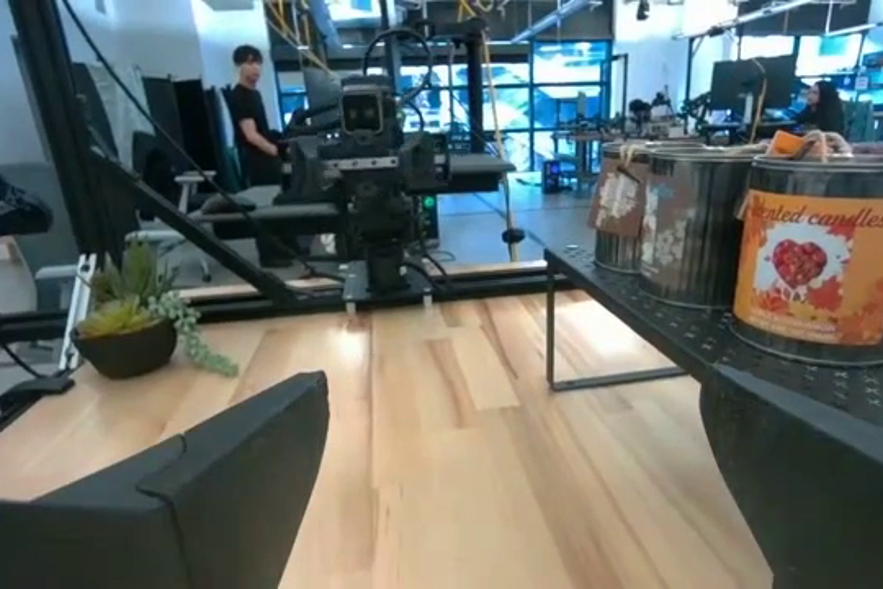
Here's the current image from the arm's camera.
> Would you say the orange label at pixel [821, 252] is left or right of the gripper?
Right
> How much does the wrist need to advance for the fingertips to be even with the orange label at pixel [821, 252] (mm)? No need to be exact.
130 millimetres
